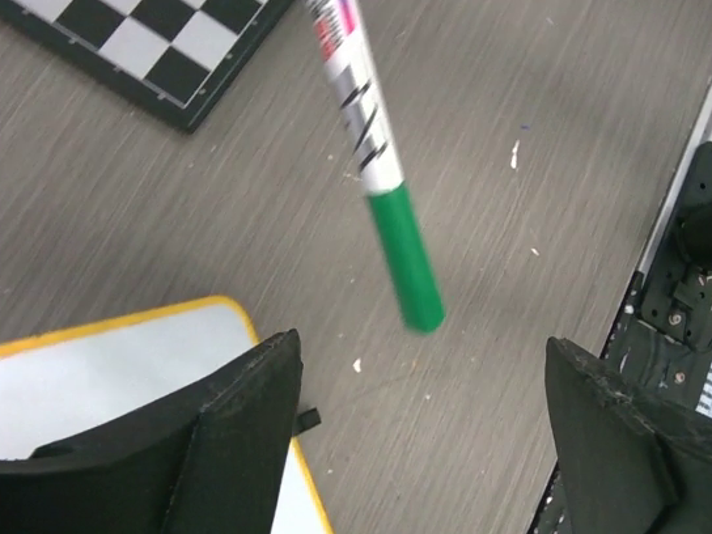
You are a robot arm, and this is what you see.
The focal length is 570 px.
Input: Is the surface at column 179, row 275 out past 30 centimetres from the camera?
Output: Yes.
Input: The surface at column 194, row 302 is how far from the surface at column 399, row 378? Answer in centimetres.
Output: 17.0
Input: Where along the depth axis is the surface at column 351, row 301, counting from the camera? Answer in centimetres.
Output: 45.9
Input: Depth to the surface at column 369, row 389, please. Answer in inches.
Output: 17.8
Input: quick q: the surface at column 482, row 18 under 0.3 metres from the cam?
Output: No.
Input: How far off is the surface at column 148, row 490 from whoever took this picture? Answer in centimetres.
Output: 7.2
